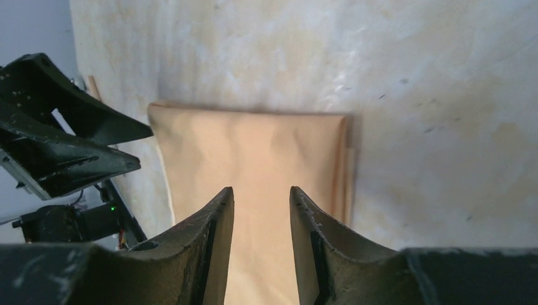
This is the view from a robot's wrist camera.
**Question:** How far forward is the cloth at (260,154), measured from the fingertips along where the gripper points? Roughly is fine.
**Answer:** about 5 cm

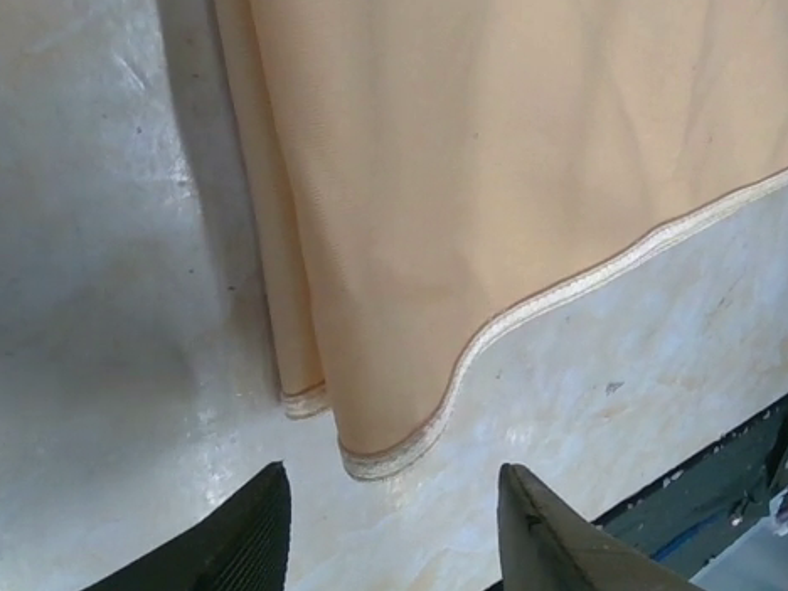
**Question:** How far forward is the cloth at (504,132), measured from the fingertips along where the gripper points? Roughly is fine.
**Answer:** about 7 cm

